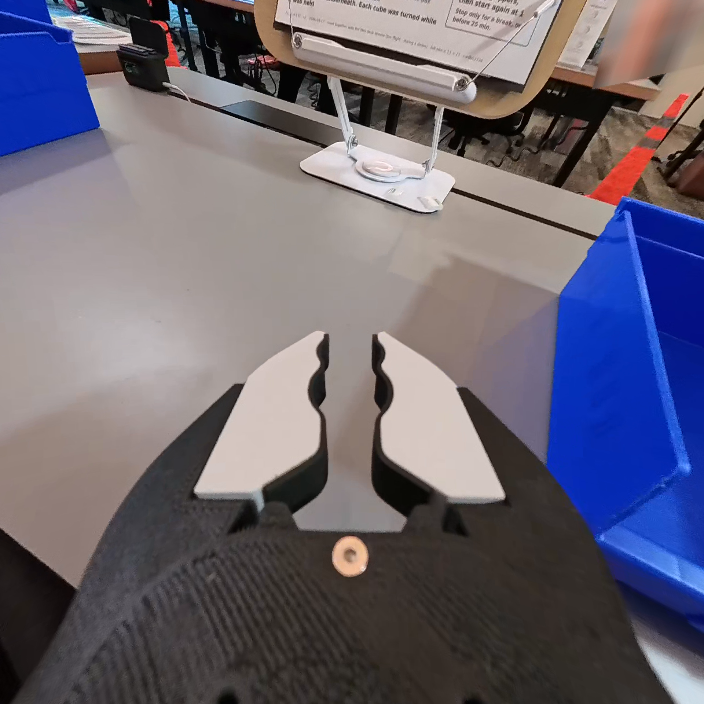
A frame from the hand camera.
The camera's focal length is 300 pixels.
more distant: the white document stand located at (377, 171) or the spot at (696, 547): the white document stand located at (377, 171)
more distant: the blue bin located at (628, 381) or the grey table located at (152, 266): the grey table
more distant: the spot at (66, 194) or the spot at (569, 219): the spot at (569, 219)
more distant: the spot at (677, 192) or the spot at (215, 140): the spot at (677, 192)
